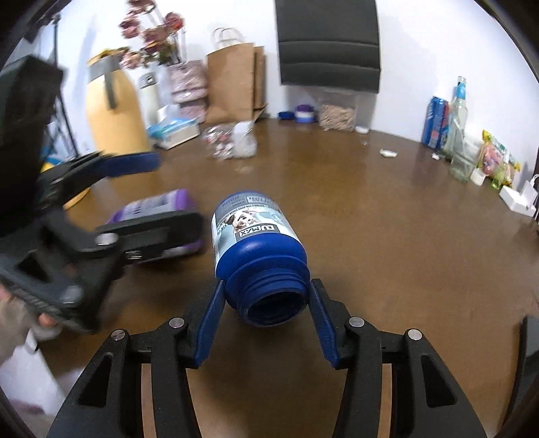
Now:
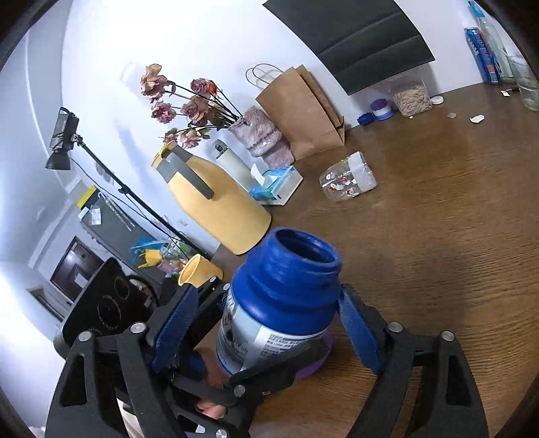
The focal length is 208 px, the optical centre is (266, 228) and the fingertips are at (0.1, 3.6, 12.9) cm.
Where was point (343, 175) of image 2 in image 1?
[225, 133]
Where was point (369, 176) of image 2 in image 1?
[248, 143]
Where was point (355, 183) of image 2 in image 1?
[233, 145]
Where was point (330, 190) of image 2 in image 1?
[206, 142]
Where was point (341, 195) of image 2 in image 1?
[216, 153]
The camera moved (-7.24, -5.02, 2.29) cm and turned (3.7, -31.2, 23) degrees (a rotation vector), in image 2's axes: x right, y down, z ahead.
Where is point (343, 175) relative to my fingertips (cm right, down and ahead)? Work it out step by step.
In image 1: (225, 133)
Lens distortion: too large to triangulate
Depth by eye ≈ 31.9 cm
Right of the camera ≈ 12.7 cm
Down from the camera ≈ -8.8 cm
From the fingertips = (right, down, depth) - fingertips = (12.7, -8.8, 31.9) - (0.1, 3.6, 12.9) = (12.6, -12.4, 19.0) cm
Is that point where the fingertips would close? no
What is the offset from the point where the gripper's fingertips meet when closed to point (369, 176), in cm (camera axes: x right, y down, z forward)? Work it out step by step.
In image 1: (248, 143)
Lens distortion: too large to triangulate
Depth by eye ≈ 30.3 cm
Right of the camera ≈ 16.9 cm
Down from the camera ≈ -8.5 cm
From the fingertips = (right, down, depth) - fingertips = (16.9, -8.5, 30.3) - (0.1, 3.6, 12.9) = (16.8, -12.1, 17.4) cm
Is that point where the fingertips would close? no
